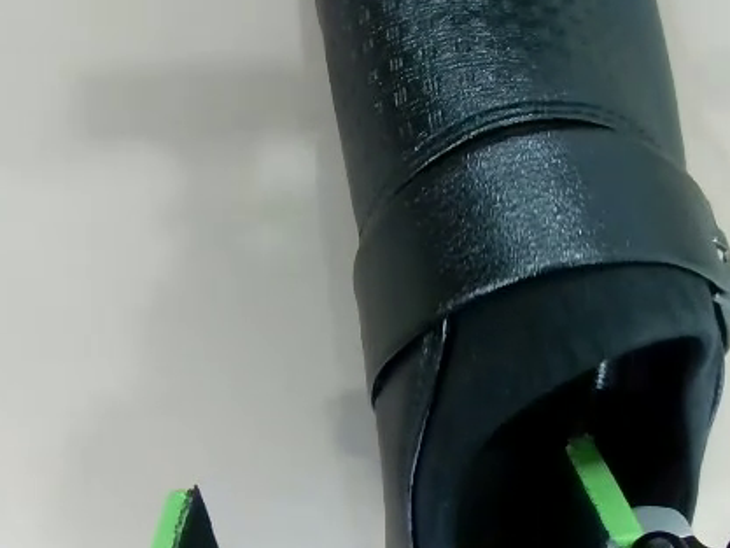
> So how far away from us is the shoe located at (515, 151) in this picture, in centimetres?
9.3 centimetres
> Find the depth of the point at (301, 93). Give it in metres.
0.164 metres
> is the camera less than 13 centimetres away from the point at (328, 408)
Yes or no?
No
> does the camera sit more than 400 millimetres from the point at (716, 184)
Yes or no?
No
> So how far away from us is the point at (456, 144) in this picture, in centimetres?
9.8 centimetres
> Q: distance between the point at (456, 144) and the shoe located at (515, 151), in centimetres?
1.0 centimetres
